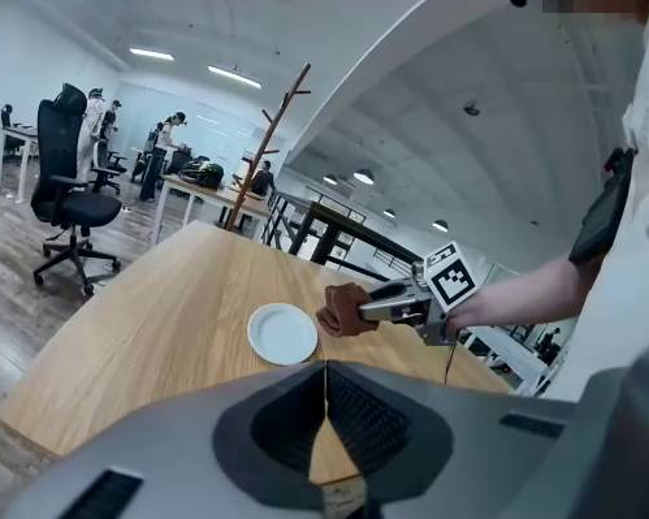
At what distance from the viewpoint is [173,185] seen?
136.0 cm

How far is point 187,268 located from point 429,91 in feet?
11.474

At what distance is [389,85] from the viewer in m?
2.357

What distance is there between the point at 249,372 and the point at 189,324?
0.118 m

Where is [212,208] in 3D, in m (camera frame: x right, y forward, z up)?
(-2.599, 4.142, 1.192)

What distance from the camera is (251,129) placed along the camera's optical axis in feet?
13.238

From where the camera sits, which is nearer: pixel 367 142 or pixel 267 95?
pixel 267 95

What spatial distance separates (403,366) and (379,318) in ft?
0.692

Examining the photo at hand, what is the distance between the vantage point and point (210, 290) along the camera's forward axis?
0.354m

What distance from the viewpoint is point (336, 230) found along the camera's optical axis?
1027 millimetres

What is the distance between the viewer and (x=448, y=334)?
0.968ft

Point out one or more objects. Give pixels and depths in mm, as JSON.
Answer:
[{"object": "plate", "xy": [282, 333], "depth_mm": 340}]

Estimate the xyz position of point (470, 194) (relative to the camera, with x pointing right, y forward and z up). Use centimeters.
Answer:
(363.2, 413.9, 163.8)

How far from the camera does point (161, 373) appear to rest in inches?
6.45

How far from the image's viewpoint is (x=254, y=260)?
23.60 inches

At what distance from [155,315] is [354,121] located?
4657 millimetres

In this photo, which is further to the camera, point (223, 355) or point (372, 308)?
point (372, 308)

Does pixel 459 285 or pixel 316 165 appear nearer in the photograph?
pixel 459 285
